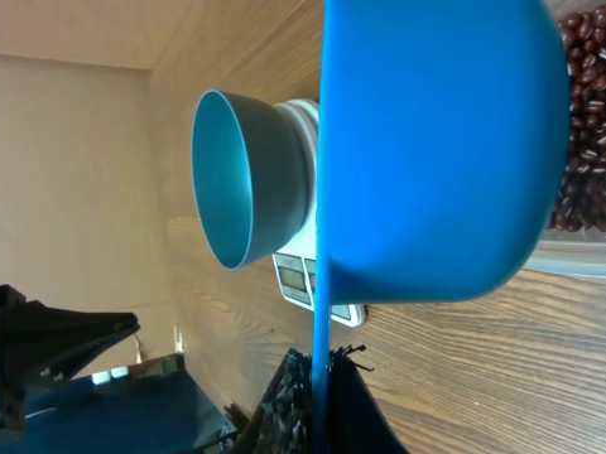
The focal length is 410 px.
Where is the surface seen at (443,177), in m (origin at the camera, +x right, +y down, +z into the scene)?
(0.028, -0.010, 0.080)

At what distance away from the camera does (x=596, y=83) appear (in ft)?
0.52

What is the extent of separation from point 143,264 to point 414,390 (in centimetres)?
87.0

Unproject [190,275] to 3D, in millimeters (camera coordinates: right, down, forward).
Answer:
(-254, 110, 946)

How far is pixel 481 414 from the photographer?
279 mm

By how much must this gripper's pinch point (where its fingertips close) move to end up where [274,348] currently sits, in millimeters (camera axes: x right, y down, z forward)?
(-45, 138, 488)

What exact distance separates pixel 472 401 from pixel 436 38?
27.7 cm

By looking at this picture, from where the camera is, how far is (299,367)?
0.267ft

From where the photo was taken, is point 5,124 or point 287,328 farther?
point 5,124

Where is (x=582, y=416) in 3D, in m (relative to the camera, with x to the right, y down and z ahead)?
(0.156, 0.106, 0.217)

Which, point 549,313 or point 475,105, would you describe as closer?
point 475,105

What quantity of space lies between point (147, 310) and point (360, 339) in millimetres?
818

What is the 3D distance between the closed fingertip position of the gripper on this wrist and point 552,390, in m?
0.20

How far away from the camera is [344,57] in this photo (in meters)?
0.08

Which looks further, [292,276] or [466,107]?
[292,276]

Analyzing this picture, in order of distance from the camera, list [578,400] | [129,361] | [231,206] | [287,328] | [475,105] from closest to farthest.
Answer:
[475,105], [578,400], [231,206], [287,328], [129,361]

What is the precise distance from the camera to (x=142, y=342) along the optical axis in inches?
42.89

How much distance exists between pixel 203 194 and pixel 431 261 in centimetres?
39.8

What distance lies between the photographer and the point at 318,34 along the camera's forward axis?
1.299ft

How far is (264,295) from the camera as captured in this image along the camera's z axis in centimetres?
59.3

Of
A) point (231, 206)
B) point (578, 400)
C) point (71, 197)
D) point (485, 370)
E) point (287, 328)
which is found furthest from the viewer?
point (71, 197)

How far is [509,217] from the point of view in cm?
8.2

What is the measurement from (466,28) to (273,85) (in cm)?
43.8

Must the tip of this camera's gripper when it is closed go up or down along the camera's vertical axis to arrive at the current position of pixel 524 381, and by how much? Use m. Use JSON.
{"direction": "down", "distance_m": 0.062}

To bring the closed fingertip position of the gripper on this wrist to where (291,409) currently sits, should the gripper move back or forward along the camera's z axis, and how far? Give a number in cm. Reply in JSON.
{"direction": "back", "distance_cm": 2.9}

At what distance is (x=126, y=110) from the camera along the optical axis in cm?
94.6

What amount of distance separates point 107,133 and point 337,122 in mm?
981
